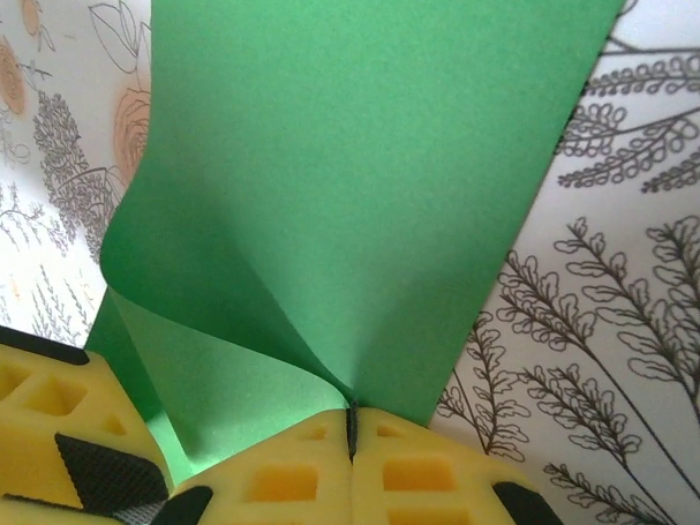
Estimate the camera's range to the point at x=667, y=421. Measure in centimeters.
5.9cm
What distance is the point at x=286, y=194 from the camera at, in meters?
0.089m
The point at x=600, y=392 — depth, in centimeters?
6.3cm
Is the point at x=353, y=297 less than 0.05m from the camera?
No
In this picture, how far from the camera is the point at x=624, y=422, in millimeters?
62mm
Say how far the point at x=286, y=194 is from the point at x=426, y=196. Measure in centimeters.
3.0cm
